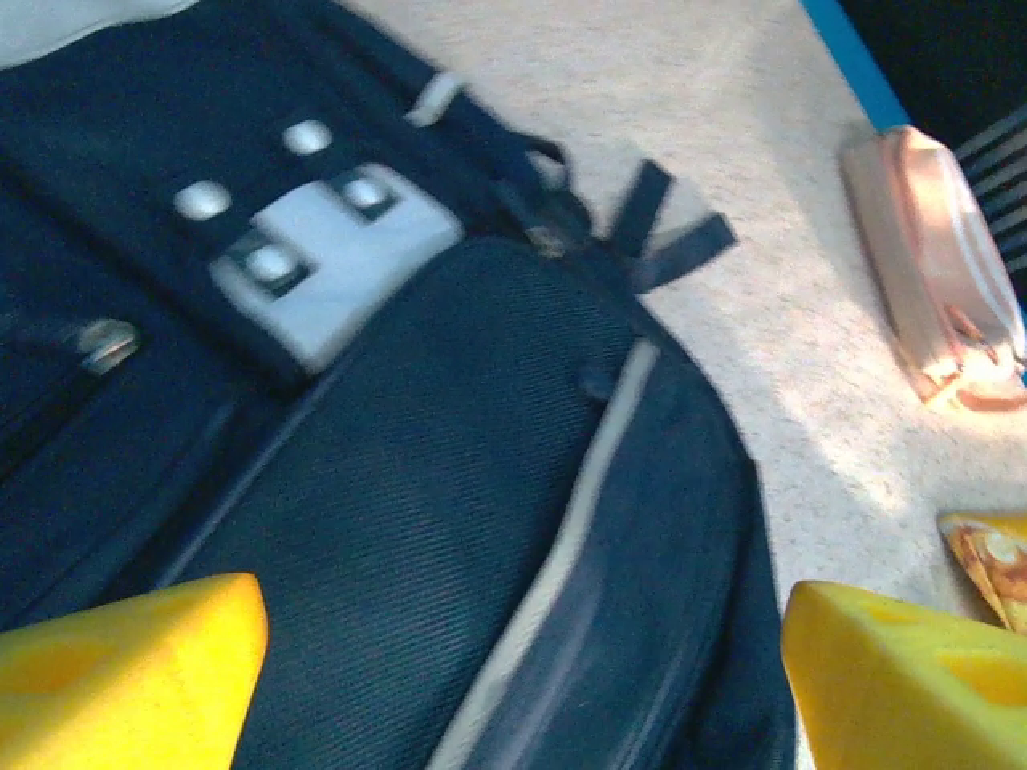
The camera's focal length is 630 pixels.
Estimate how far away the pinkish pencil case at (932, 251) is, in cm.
49.3
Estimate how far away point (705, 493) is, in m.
0.263
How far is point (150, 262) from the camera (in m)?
0.210
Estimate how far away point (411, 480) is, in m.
0.209
